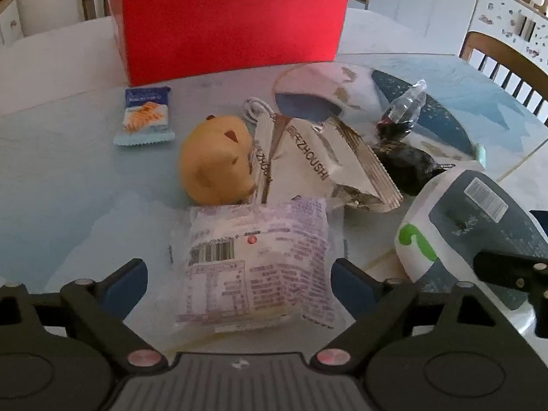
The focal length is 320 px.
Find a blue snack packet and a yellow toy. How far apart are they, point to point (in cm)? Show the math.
Blue snack packet: at (145, 121), depth ~ 25.8 cm
Yellow toy: at (215, 154), depth ~ 18.5 cm
Offset in the image plane ~ 7.3 cm
Depth offset = 25.8 - 18.5 = 7.3 cm
Straight-line distance = sqrt(offset in the image plane**2 + depth offset**2) = sqrt(7.3**2 + 7.3**2) = 10.3 cm
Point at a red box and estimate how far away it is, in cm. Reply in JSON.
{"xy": [183, 20], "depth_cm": 29.3}
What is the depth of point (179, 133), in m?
0.273
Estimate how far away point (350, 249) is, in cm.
19.9
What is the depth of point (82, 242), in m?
0.189
